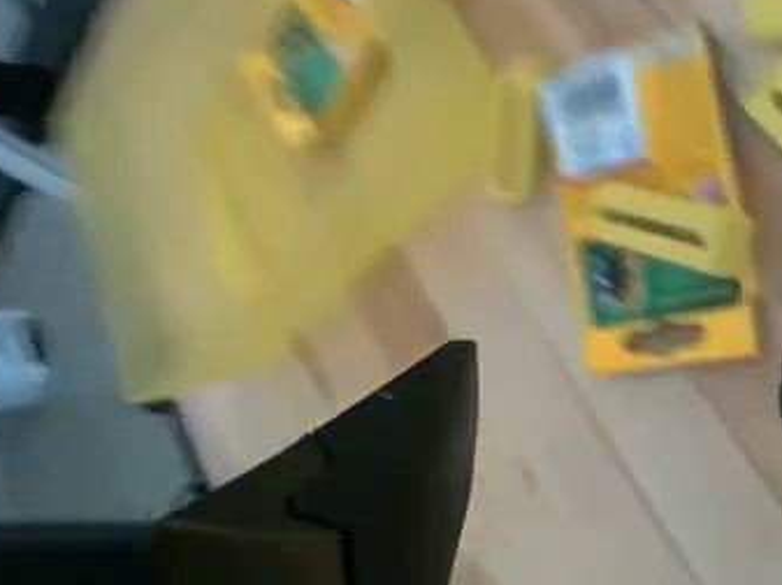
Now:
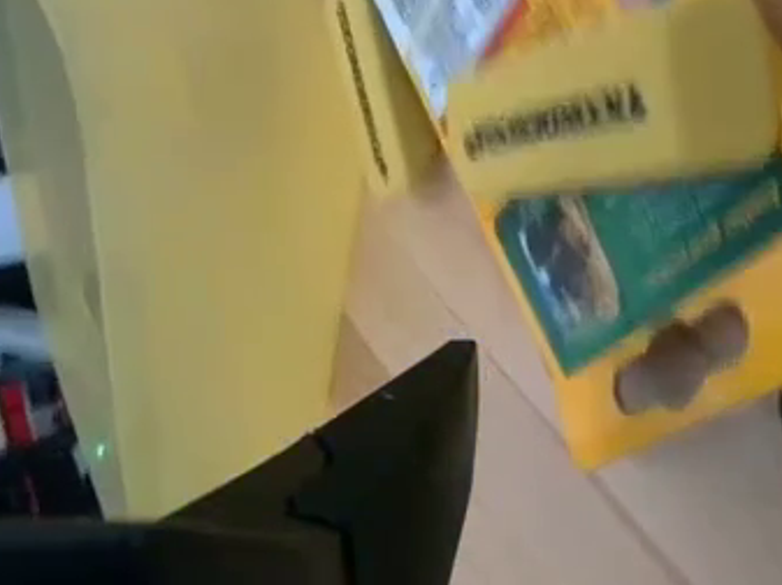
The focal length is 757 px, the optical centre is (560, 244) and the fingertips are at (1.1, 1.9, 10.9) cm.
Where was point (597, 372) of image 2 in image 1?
[617, 332]
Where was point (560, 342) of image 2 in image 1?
[598, 312]
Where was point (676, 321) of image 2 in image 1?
[671, 323]
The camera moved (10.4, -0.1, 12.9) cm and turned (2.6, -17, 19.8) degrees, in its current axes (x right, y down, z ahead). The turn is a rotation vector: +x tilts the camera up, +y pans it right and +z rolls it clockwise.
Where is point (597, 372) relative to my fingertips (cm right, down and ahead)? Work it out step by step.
Same point in image 1: (617, 332)
Lens distortion: small
Corrected for the turn = (617, 332) rotated by (-2.6, 17, -19.8) degrees = (888, 307)
Parallax in x = 888 - 597 = 291 px
Pixels from centre = 888 - 560 = 328 px
Depth = (focal length * move right - pixels from centre * move ahead) / parallax = (757 * 10.4 - 328 * 12.9) / 291 = (7872.8 - 4231.2) / 291 = 3641.6 / 291 = 12.5 cm
Right of the camera = (x - centre x) * depth / focal length = (597 - 560) * 12.5 / 757 = 0.6 cm
Down from the camera = (y - centre y) * depth / focal length = (372 - 244) * 12.5 / 757 = 2.1 cm
Offset = (right, down, depth) - fingertips = (0.6, 2.1, 12.5) - (1.1, 1.9, 10.9) = (-0.5, 0.2, 1.6) cm
Would closing now pinch that exact spot? maybe
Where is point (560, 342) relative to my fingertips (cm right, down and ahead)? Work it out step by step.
Same point in image 1: (598, 312)
Lens distortion: small
Corrected for the turn = (598, 312) rotated by (-2.6, 17, -19.8) degrees = (859, 293)
Parallax in x = 859 - 560 = 299 px
Pixels from centre = 859 - 560 = 299 px
Depth = (focal length * move right - pixels from centre * move ahead) / parallax = (757 * 10.4 - 299 * 12.9) / 299 = (7872.8 - 3857.1) / 299 = 4015.7 / 299 = 13.4 cm
Right of the camera = (x - centre x) * depth / focal length = (560 - 560) * 13.4 / 757 = 0.0 cm
Down from the camera = (y - centre y) * depth / focal length = (342 - 244) * 13.4 / 757 = 1.7 cm
Offset = (right, down, depth) - fingertips = (0.0, 1.7, 13.4) - (1.1, 1.9, 10.9) = (-1.1, -0.2, 2.5) cm
Would closing now pinch that exact spot? no
